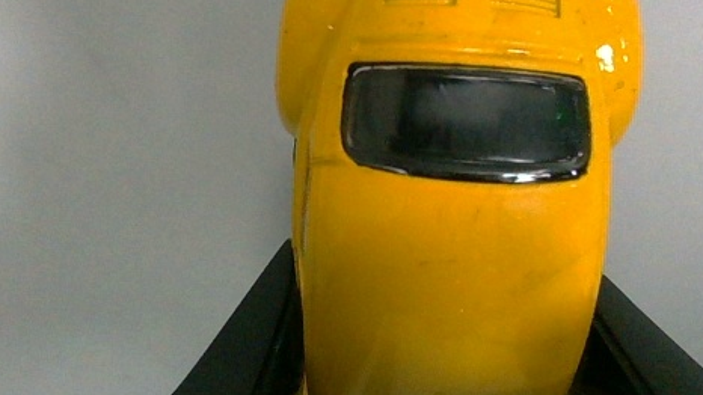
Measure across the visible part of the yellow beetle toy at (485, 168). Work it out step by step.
True span: about 3.8 cm
Endpoints: (294, 168), (611, 168)
Apparent span = 611 - 294 = 317 px
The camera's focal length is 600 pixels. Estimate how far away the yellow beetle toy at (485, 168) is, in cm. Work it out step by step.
Distance from the camera = focal length * true span / apparent span = 600 * 3.8 / 317 = 7.2 cm
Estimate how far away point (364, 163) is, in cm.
6.8
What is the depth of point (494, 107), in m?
0.067
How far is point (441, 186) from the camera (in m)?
0.066
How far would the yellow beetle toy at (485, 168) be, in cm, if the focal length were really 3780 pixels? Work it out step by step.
Distance from the camera = focal length * true span / apparent span = 3780 * 3.8 / 317 = 45.3 cm
